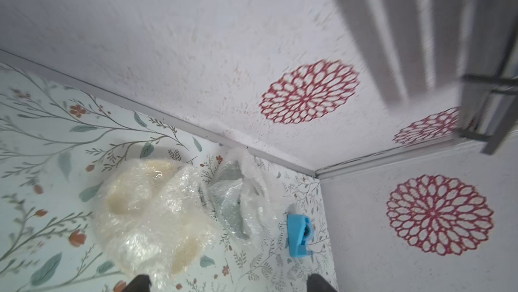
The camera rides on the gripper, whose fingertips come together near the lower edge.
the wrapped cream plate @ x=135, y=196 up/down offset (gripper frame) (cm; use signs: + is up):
-5.7
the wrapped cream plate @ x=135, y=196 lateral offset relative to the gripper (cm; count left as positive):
13.3
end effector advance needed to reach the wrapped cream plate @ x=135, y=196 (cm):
15.7
